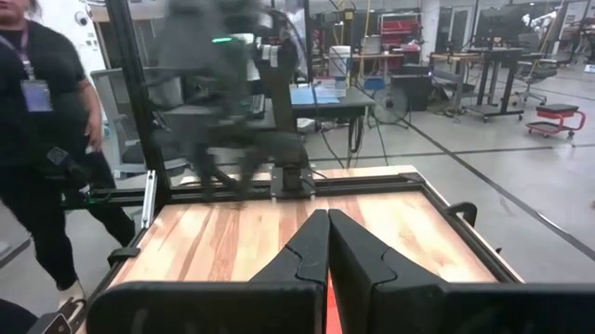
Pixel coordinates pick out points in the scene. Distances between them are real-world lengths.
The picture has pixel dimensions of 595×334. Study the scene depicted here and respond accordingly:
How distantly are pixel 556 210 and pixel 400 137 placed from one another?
6.215 ft

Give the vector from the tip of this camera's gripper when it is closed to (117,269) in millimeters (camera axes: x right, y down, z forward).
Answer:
(-379, 185, 500)

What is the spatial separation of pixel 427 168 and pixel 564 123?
207.4 centimetres

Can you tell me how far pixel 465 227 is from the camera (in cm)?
66.9

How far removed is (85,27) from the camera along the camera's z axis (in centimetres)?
311.7

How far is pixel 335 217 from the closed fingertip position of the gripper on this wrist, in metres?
0.011

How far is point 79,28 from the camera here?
308.1cm

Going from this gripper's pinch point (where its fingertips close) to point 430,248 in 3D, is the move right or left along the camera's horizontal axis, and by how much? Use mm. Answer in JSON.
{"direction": "right", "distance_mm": 266}

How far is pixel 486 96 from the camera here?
4457mm

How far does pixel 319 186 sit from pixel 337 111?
1.827ft

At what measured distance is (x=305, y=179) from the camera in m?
0.855

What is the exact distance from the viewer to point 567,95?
430.2 centimetres

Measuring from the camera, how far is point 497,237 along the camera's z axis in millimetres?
2036

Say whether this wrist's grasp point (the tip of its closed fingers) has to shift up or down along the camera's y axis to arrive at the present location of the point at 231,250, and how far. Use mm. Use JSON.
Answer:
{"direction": "down", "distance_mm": 156}

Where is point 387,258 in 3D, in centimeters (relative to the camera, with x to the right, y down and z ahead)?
(2.0, 2.1, 6.9)

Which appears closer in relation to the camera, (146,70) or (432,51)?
(146,70)

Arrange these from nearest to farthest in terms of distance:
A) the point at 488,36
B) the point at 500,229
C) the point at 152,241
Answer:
the point at 152,241
the point at 500,229
the point at 488,36

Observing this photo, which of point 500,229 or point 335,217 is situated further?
point 500,229

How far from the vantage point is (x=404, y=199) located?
2.677 feet

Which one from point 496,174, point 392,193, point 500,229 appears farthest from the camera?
point 496,174

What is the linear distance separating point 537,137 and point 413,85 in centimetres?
166.5

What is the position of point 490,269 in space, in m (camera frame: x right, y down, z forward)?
(0.360, 0.189, 0.564)

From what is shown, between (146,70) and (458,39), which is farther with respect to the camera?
(458,39)

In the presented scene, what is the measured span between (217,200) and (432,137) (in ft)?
11.870

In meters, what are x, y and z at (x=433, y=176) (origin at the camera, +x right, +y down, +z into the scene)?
(1.287, 0.071, 2.887)

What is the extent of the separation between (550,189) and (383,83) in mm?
2340

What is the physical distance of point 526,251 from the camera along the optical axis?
1893 mm
